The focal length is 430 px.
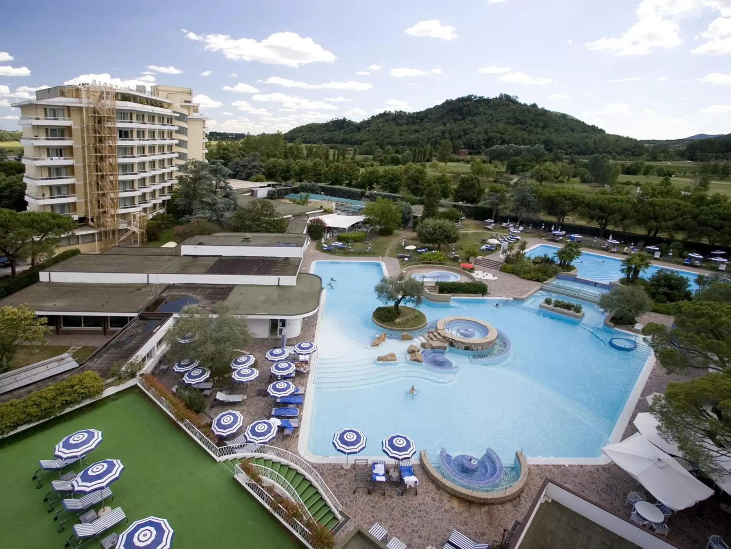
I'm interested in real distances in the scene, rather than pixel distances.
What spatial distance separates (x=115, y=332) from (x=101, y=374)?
667cm

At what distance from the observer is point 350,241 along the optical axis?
4458 cm

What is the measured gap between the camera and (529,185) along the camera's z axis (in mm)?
56973

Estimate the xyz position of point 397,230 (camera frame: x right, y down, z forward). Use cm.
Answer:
(403, -552, 5339)

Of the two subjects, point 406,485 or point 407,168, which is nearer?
point 406,485

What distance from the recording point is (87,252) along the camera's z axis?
36100 millimetres

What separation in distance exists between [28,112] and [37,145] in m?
3.80

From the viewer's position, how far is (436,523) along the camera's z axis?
44.0 ft

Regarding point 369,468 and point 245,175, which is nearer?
point 369,468

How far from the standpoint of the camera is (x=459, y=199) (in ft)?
215

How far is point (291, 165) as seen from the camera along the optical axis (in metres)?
77.4

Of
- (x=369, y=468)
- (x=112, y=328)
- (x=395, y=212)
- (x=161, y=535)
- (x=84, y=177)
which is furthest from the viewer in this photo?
(x=395, y=212)

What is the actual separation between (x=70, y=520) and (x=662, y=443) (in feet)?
63.8

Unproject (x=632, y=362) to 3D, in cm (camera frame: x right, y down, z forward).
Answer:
(1578, 517, 2536)

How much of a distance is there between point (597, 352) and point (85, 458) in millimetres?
26696

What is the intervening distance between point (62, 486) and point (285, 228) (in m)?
32.0

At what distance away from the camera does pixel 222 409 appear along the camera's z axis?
1809 cm

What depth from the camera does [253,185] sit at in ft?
218

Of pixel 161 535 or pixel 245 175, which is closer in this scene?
pixel 161 535

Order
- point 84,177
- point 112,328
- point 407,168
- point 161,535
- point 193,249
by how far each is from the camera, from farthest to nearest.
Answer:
point 407,168 → point 84,177 → point 193,249 → point 112,328 → point 161,535

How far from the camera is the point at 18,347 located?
20974mm

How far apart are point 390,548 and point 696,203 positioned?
59.9 metres

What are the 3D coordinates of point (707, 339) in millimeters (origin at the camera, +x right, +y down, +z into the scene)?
(12970, 2458, 16340)
